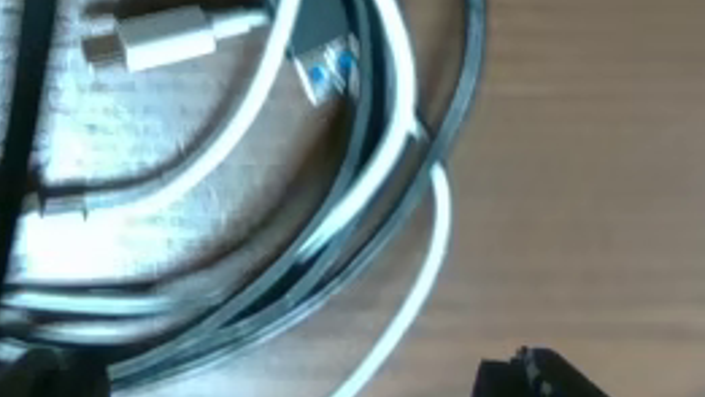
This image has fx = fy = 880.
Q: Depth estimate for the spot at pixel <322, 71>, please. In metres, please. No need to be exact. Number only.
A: 0.18
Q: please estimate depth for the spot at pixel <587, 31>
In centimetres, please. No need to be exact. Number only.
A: 19
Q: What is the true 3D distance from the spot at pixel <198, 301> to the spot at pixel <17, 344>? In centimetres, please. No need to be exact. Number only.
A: 4
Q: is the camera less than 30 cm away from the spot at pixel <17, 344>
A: yes
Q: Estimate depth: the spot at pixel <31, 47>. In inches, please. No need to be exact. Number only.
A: 6
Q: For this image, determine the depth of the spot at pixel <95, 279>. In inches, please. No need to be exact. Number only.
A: 8
